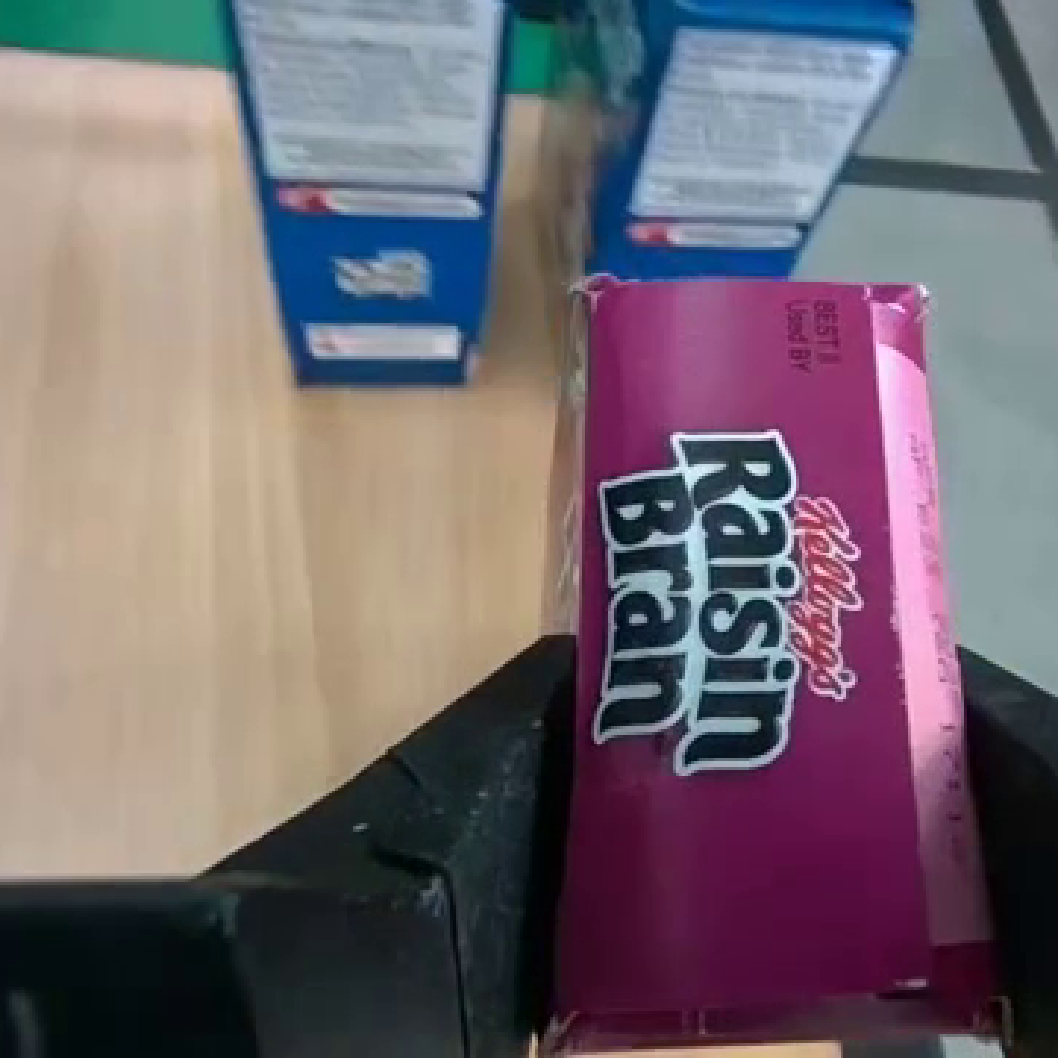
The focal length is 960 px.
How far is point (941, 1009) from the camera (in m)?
0.078
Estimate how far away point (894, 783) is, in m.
0.083
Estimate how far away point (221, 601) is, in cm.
21.1
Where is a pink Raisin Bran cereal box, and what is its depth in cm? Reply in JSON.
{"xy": [774, 886], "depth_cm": 7.9}
